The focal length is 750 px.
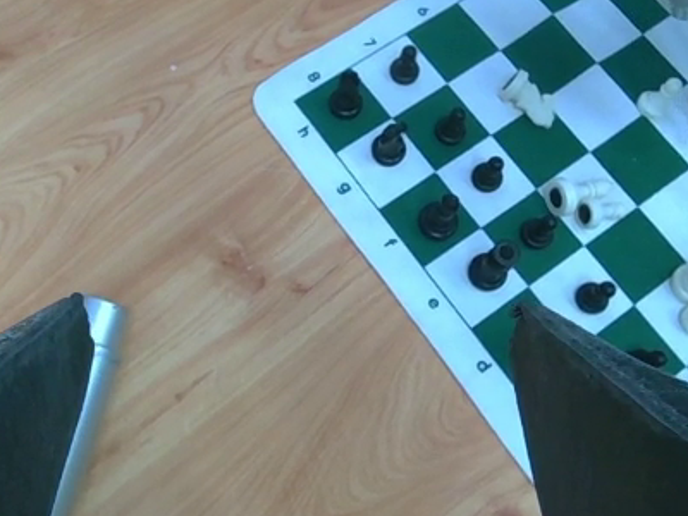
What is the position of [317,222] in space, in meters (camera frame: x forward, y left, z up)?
(0.375, 0.014, 0.018)

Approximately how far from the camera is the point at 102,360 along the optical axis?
325 mm

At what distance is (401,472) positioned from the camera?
0.344 m

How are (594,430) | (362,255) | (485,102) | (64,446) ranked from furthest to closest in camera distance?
(485,102), (362,255), (64,446), (594,430)

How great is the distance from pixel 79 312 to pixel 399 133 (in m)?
0.246

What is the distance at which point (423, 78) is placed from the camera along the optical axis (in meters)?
0.400

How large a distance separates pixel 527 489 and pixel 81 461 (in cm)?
19.9

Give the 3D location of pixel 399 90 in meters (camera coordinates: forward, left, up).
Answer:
(0.398, -0.029, 0.090)

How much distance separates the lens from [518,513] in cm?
34.3

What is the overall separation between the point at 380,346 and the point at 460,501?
0.255 feet

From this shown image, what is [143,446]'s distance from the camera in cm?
33.9

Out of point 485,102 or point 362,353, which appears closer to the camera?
point 362,353

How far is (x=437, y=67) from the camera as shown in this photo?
403 mm

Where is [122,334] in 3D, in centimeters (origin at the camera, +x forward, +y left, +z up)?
(35.2, 10.6, -3.6)

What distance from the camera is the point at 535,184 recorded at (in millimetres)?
387

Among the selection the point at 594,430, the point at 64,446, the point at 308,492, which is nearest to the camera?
the point at 594,430

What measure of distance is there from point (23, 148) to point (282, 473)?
210 millimetres

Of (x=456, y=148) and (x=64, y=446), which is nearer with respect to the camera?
(x=64, y=446)

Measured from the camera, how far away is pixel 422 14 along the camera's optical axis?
0.411 meters

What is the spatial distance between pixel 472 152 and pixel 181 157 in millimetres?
151

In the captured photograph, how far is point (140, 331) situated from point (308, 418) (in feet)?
0.296

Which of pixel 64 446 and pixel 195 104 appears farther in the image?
pixel 195 104

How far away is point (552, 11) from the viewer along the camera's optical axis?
41.7 cm
